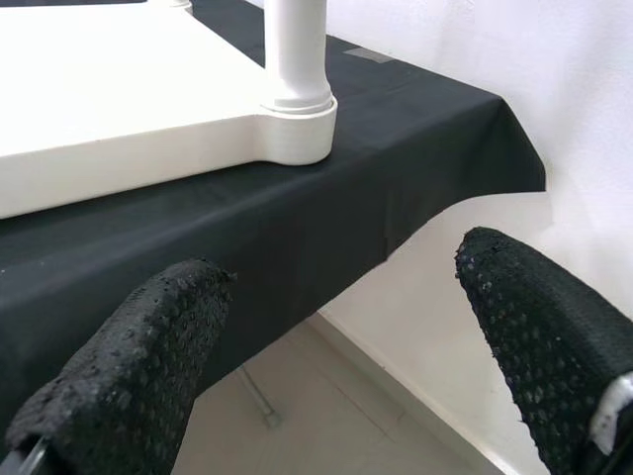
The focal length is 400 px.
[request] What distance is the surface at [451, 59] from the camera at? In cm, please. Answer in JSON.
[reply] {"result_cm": 48}
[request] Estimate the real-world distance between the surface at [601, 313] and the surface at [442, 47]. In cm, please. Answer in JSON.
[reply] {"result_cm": 49}
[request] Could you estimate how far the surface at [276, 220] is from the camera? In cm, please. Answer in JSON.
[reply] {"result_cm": 25}
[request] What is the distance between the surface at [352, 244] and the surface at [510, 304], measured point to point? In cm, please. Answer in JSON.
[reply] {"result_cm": 23}
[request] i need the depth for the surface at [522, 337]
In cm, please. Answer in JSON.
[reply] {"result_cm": 7}
